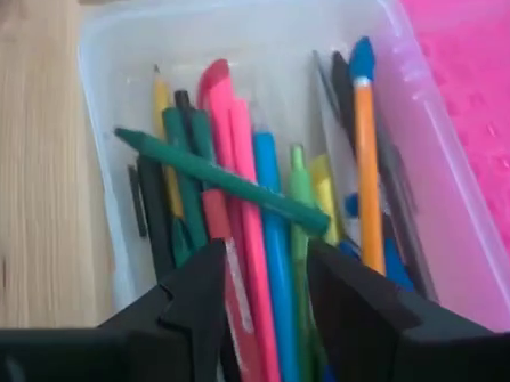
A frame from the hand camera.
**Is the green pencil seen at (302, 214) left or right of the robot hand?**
right

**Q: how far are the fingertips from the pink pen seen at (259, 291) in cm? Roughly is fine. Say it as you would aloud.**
three centimetres

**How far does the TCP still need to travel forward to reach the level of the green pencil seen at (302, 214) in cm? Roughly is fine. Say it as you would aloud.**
three centimetres

